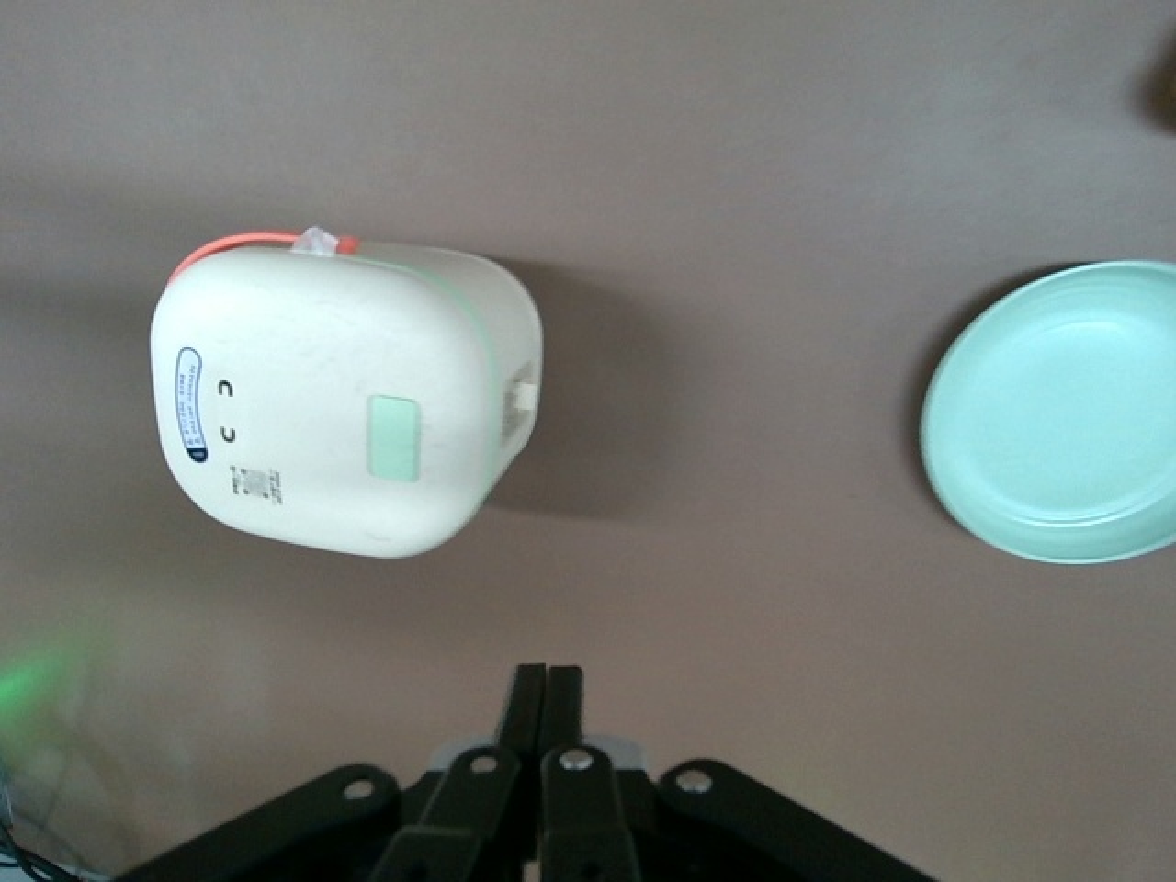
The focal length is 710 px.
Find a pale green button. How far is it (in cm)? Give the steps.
Position in the image: (394, 418)
Edge pixels: (395, 397), (395, 480)
Apparent size = 480 − 397 = 83 px
Physical size ≈ 4.4 cm
Distance = focal length × physical size ÷ apparent size = 710 × 4.4 ÷ 83 = 37.6 cm
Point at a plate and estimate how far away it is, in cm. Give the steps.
Position in the image: (1048, 441)
Edge pixels: (1048, 276), (1048, 561)
Apparent size = 561 − 276 = 285 px
Physical size ≈ 19.2 cm
Distance = focal length × physical size ÷ apparent size = 710 × 19.2 ÷ 285 = 47.8 cm
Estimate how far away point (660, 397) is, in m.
0.516
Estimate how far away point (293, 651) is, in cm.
65.5
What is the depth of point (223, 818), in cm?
74.5
